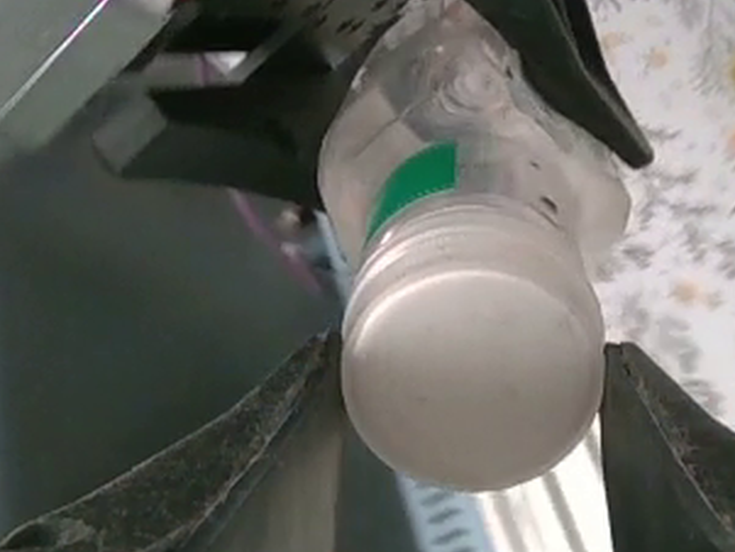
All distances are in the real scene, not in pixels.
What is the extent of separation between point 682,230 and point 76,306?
47.8 centimetres

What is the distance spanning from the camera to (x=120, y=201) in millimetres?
795

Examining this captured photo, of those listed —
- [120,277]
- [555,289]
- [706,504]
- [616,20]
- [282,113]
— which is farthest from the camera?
[120,277]

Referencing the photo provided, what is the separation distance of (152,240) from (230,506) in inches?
27.32

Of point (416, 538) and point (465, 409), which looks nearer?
point (465, 409)

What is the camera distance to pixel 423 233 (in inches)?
5.85

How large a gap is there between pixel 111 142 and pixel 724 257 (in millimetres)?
386

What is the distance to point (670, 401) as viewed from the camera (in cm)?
11.0

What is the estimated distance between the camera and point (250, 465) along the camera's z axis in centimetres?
9.5

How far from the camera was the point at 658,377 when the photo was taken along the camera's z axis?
119 mm

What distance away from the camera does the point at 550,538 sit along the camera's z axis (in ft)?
1.68

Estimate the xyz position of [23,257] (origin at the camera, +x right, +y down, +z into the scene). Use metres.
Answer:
(-0.283, -0.016, 0.838)

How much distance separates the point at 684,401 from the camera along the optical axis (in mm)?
107

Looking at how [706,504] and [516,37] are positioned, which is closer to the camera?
[706,504]

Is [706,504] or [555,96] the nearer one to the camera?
[706,504]

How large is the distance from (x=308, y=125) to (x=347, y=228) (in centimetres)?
4.6

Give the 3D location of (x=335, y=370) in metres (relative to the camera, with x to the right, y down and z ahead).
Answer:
(-0.004, 0.012, 0.127)

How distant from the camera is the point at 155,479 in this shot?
0.304 feet

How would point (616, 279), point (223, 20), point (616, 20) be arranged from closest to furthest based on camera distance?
point (223, 20)
point (616, 279)
point (616, 20)

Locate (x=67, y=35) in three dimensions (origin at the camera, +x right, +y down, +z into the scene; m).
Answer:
(-0.046, -0.037, 0.152)

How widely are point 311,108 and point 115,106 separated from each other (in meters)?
0.06

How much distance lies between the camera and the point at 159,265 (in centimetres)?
74.7

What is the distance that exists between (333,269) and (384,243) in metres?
0.50
